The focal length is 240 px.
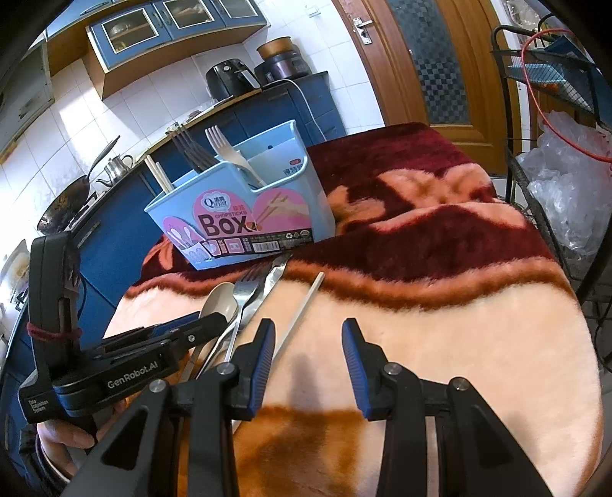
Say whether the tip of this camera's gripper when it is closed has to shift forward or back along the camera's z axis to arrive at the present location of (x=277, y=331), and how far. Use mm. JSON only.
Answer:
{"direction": "forward", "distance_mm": 33}

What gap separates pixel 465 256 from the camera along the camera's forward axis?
139 mm

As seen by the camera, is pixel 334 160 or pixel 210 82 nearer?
pixel 334 160

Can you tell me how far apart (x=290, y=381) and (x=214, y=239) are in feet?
0.537

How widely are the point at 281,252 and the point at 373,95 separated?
140.1 cm

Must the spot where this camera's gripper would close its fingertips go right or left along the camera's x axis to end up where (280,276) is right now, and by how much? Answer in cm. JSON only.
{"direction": "left", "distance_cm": 2.3}

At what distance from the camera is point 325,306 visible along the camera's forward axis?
0.529 feet

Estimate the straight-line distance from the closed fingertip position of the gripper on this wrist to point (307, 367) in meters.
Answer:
0.026

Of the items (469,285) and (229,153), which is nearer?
(469,285)

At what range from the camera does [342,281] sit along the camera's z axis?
6.71 inches

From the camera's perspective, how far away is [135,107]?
31.25 inches

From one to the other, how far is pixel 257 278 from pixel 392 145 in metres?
0.289

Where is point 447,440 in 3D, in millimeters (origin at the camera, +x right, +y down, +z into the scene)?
(46, 57, 50)

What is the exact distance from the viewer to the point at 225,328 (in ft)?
0.587

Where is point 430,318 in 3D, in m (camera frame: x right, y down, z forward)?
(0.073, 0.031, 0.123)

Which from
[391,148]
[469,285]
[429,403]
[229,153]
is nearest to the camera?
[429,403]

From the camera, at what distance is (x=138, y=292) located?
1.038 feet

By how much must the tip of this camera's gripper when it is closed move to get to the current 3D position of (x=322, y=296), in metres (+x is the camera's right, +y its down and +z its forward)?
(0.010, -0.014, 0.039)

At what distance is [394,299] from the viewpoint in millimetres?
142

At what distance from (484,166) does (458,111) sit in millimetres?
351

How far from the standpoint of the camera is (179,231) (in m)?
0.231

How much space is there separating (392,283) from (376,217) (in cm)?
10.4

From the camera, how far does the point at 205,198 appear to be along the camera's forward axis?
0.194 meters

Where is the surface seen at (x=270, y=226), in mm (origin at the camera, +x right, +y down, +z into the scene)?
(-33, -36, 212)

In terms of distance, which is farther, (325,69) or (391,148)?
(325,69)

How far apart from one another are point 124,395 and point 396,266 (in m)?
0.191

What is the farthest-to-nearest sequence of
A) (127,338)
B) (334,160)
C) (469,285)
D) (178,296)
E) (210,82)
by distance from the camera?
1. (210,82)
2. (334,160)
3. (178,296)
4. (127,338)
5. (469,285)
